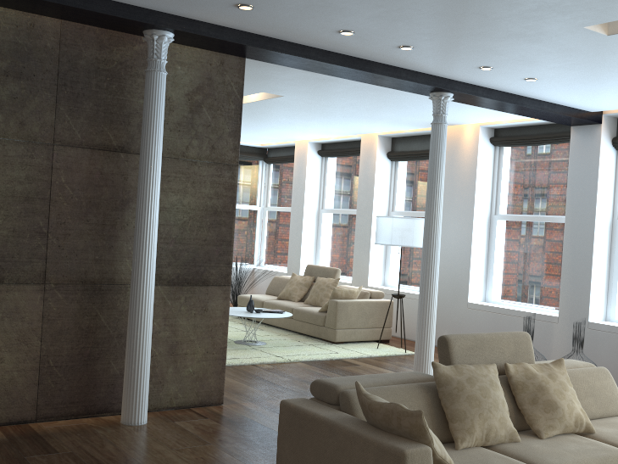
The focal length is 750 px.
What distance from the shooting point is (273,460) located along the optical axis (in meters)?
4.91

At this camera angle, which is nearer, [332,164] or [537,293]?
[537,293]

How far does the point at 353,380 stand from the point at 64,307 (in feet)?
7.91

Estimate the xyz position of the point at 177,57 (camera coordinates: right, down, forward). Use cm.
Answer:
(-103, -137, 590)

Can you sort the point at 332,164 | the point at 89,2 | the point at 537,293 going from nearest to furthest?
the point at 89,2
the point at 537,293
the point at 332,164

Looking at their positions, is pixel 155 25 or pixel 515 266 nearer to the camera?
pixel 155 25

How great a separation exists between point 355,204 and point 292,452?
8.74m

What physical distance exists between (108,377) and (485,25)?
12.3 feet

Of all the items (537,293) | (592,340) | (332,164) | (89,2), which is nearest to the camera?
(89,2)

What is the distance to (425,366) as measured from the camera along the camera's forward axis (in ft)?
23.7

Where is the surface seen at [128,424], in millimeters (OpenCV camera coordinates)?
(-1323, 1409, 5490)

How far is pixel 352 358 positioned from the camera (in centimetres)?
895

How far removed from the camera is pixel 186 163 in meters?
5.99

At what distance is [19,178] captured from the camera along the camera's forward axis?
206 inches

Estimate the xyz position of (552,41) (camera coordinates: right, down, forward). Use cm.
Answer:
(177, -139, 549)

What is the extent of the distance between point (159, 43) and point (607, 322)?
231 inches

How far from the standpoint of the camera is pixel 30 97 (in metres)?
5.26

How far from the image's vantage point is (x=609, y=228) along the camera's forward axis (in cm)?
864

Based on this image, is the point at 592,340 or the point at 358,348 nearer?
the point at 592,340

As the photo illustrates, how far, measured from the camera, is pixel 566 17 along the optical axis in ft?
16.0

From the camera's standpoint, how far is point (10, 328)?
5251mm

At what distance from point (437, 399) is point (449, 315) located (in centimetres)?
605

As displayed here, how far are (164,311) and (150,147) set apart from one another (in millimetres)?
1326
